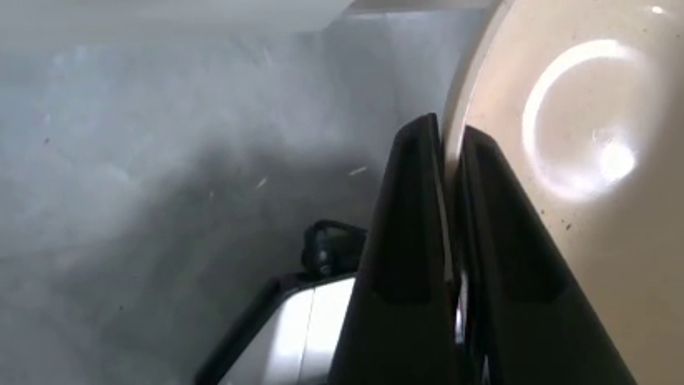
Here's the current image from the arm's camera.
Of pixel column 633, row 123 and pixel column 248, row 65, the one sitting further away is pixel column 248, row 65.
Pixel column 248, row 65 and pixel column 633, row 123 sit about 609 millimeters from each other.
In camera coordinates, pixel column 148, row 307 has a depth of 737 millimeters.
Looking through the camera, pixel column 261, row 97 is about 733 millimeters away.
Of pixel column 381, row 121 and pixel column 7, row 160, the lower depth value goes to pixel column 7, row 160.
